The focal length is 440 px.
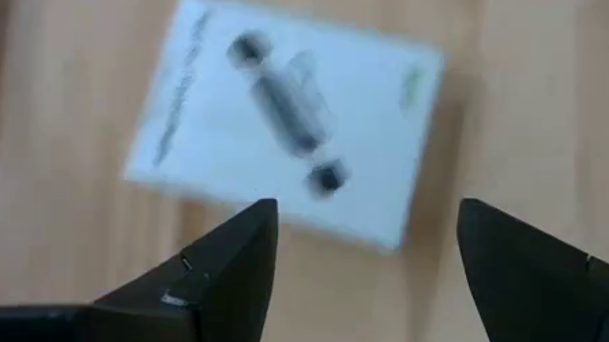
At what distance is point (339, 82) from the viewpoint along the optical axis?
0.599ft

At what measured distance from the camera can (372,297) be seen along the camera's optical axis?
0.192m

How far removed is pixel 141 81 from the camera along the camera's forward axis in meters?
0.207

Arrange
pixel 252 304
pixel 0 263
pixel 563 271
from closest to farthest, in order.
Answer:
pixel 563 271 → pixel 252 304 → pixel 0 263

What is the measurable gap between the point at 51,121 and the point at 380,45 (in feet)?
0.505

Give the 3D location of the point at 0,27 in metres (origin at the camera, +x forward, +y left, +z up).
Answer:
(0.215, 0.144, 0.068)

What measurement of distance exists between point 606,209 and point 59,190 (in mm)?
246

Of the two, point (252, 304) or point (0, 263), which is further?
point (0, 263)

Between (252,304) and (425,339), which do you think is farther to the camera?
(425,339)

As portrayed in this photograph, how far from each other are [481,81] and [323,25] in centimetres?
7.7

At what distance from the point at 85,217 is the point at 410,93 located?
0.503ft

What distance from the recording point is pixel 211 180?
0.185m

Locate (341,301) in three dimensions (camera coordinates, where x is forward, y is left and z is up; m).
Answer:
(0.193, -0.016, -0.056)

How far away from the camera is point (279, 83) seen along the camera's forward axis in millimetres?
184

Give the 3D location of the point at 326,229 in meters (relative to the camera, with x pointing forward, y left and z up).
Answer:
(0.180, -0.009, -0.023)

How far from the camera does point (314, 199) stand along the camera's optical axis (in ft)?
0.593

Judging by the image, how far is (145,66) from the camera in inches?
8.17

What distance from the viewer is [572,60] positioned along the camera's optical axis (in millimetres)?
192

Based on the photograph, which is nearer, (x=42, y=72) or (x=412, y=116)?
(x=412, y=116)

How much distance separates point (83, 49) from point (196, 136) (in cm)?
7.6

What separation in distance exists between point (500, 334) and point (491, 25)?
157 millimetres

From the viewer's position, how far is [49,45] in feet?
0.695

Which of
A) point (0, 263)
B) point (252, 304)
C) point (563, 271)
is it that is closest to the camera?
point (563, 271)
